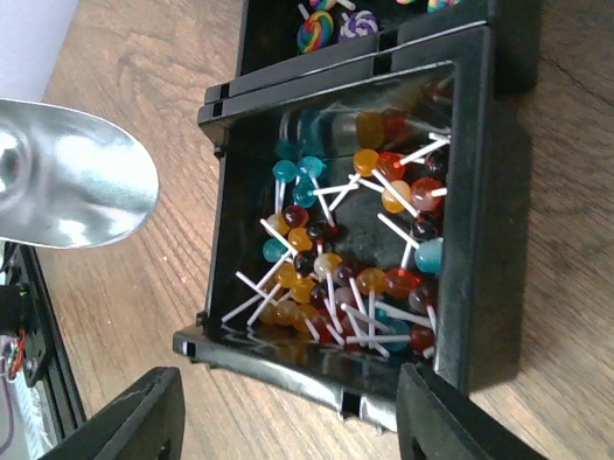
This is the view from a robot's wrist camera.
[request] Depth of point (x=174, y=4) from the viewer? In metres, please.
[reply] About 0.423 m
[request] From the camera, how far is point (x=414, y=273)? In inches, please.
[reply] About 8.5 in
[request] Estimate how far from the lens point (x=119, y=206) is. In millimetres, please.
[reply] About 182 mm
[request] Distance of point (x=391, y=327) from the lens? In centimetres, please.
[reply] About 21.2 cm
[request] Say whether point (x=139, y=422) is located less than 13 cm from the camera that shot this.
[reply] Yes
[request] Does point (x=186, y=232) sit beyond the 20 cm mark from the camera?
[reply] Yes
